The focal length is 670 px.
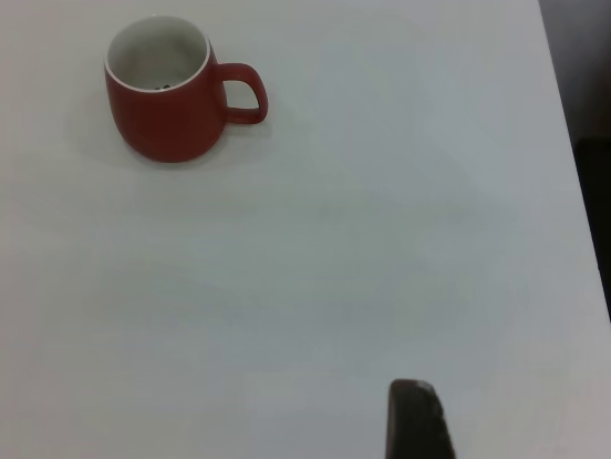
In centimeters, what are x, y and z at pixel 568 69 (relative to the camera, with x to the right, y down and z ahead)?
(40.9, -24.9, 107.6)

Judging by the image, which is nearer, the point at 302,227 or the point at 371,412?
the point at 371,412

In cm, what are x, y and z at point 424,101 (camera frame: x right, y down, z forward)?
(10.5, -11.3, 60.0)

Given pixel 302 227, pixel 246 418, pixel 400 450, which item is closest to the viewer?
pixel 400 450

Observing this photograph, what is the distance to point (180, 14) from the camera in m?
0.65

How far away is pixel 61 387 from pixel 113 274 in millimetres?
91

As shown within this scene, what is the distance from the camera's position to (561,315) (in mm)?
502

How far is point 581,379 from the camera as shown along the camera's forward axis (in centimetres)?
47.8

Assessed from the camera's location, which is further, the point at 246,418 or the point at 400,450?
the point at 246,418

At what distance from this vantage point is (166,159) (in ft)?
1.82

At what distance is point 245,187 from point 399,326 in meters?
0.17

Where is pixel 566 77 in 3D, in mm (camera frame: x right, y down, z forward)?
(411, -240, 1090)

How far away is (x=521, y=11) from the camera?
25.96 inches

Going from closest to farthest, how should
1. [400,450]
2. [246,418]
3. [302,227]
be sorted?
[400,450], [246,418], [302,227]

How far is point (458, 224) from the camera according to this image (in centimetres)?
53.9

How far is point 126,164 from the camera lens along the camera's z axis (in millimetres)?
558

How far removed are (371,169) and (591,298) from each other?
19.5cm

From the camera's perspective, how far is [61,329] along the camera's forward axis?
484mm

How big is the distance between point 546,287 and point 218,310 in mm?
246

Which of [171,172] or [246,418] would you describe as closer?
[246,418]

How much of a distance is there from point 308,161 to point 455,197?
0.12m

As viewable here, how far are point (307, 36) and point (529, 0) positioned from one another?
220 mm

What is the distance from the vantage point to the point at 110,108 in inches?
23.09
